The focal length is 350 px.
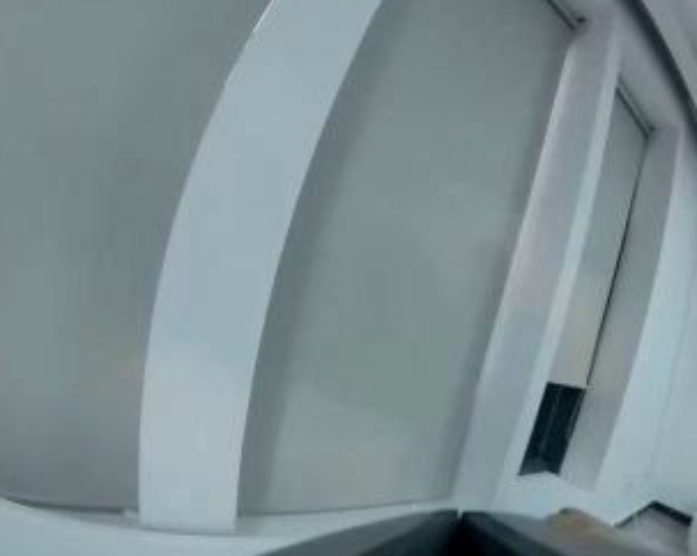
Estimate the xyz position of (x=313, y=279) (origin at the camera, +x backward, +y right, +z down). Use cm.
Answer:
(-93.3, -9.0, 0.2)

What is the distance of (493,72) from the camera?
3.673 ft

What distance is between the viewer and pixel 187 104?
31.01 inches

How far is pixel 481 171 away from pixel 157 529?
134.9cm

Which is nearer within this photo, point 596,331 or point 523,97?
point 523,97

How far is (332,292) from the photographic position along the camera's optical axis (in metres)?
0.953

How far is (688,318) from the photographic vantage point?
1714mm

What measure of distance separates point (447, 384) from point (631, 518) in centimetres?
231.4

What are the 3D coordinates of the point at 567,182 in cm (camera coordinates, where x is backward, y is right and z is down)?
(-112.2, 78.4, -39.1)

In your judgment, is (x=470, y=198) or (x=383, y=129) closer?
(x=383, y=129)

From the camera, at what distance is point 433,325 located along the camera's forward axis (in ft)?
3.565

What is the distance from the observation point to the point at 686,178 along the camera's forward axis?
1.536m

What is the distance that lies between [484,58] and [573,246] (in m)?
0.755

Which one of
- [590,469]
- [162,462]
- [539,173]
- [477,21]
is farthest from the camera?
[590,469]

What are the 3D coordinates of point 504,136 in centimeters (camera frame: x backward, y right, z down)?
(-116.0, 53.7, -53.8)

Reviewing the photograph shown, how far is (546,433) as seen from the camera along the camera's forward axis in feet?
5.315

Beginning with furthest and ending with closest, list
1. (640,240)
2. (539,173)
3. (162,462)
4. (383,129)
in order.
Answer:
(640,240), (539,173), (383,129), (162,462)

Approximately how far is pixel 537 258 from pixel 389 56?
83.2 cm

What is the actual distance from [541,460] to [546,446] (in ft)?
0.287

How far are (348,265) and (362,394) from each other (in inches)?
14.93

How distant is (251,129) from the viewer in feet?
2.270

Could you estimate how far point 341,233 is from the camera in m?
0.957

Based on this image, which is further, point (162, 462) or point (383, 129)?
point (383, 129)
